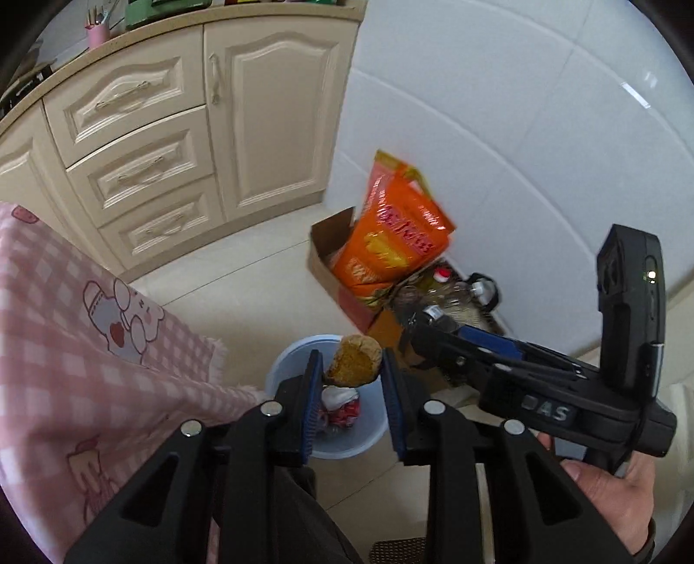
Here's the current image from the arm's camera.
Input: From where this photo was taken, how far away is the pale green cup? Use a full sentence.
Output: This image doesn't seem to have a pale green cup in it.
Input: At which pixel can you see the round pale-blue plastic trash bin, and how far away, in cm?
Output: 282,369, 50.2 centimeters
Input: The spot at pixel 493,173 and the spot at pixel 419,147: which is further from the camera? Use a full sentence.
Output: Comparing the spot at pixel 419,147 and the spot at pixel 493,173, the more distant object is the spot at pixel 419,147.
